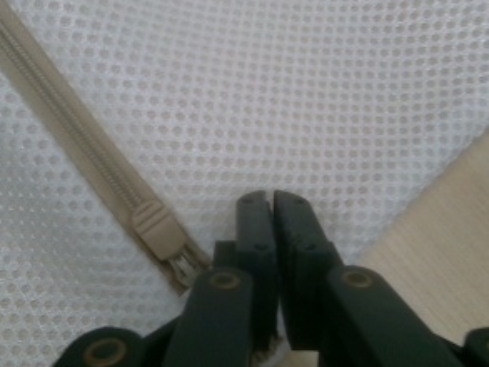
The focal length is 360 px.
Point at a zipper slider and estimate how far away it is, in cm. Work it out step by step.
Location: (159, 231)
Edge pixels: (153, 253), (184, 230)
Apparent size = √((184 − 153)² + (253 − 230)²) = 39 px
True size ≈ 1.0 cm
Depth = focal length × true size / apparent size = 360 × 1.0 / 39 = 9.2 cm
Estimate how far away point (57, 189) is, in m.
0.096
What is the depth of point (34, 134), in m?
0.097
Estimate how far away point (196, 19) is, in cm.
10.6
